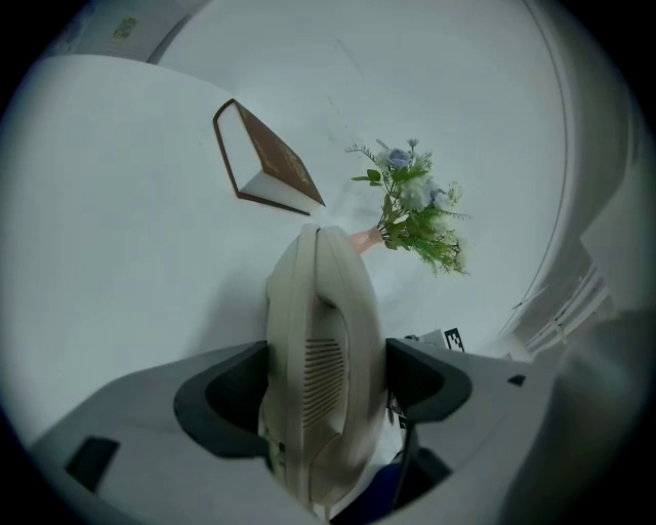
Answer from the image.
### Is the distance from the camera to pixel (213, 154) greater than the distance to pixel (403, 168)? Answer yes or no.
No

### Camera distance of pixel (292, 220)?
Roughly 271 mm

### Compute the depth of pixel (243, 186) in camera coordinates.
Roughly 152 mm

### Let me know the depth of pixel (211, 281).
Roughly 101 mm

